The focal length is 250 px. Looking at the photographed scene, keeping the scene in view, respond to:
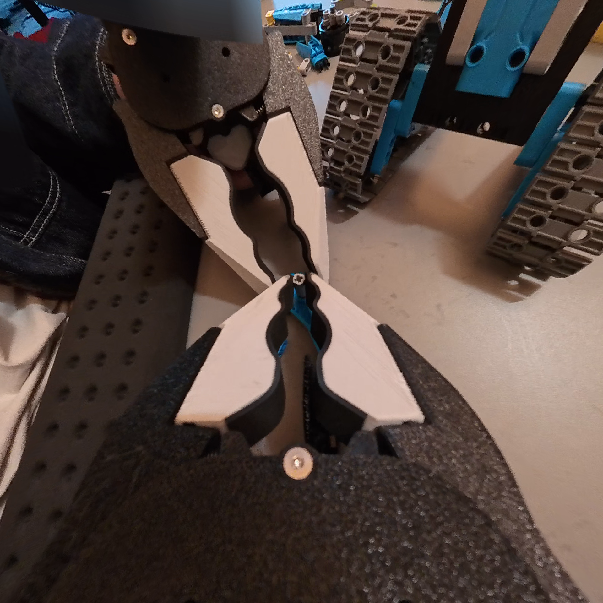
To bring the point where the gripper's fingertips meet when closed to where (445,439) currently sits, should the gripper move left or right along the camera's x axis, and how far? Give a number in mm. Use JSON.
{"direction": "right", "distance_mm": 35}

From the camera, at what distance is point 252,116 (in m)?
0.130

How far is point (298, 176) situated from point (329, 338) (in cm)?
9.8

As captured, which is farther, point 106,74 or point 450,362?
point 106,74

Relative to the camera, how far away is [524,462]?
11.7 centimetres

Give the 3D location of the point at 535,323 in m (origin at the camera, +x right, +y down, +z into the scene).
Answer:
(0.127, 0.012, 0.137)

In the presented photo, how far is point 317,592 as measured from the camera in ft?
0.121

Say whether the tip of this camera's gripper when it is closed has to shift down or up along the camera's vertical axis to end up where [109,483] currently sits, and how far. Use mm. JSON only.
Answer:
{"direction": "down", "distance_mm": 52}

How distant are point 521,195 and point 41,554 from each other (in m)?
0.310

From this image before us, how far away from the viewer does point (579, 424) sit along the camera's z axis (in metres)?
0.118

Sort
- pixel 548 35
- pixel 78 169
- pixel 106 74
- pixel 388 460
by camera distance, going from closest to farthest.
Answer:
pixel 388 460
pixel 548 35
pixel 106 74
pixel 78 169

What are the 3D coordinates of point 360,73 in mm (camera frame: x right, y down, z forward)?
(32, -125, 138)

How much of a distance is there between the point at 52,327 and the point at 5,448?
100mm

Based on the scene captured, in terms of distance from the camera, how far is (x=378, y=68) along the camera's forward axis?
13.2cm

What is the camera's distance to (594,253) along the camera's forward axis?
4.33 inches

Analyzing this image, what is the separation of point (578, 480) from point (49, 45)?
434 mm

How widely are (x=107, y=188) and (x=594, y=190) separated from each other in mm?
393

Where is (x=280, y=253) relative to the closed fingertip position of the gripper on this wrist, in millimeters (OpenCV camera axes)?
(-15, -22, 41)

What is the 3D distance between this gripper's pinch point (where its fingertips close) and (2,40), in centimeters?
31.2

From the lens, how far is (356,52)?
0.138 meters

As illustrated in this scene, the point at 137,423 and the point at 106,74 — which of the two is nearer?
the point at 137,423

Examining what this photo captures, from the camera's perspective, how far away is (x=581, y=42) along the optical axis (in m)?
0.097

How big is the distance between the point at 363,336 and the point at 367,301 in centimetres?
7.8

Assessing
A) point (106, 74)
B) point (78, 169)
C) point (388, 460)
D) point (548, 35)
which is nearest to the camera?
point (388, 460)

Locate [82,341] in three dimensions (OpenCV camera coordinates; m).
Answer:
(-0.157, 0.029, 0.181)

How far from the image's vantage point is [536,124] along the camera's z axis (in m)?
0.115

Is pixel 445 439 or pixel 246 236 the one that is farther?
pixel 246 236
